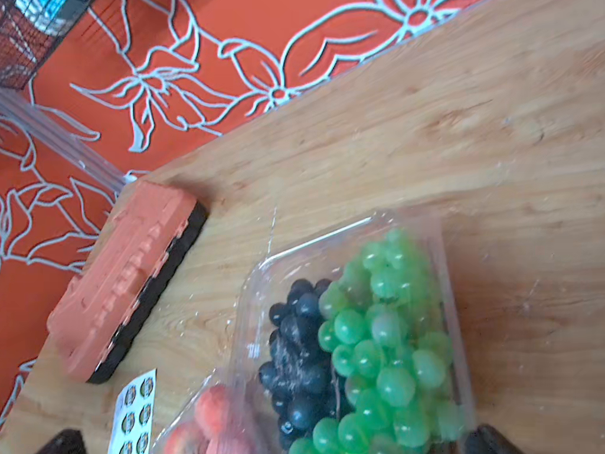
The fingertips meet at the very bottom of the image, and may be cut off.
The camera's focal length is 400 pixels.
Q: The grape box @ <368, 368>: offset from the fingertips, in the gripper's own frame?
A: 4.7 centimetres to the right, 7.4 centimetres down and 9.7 centimetres forward
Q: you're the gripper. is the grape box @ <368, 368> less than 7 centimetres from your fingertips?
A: No
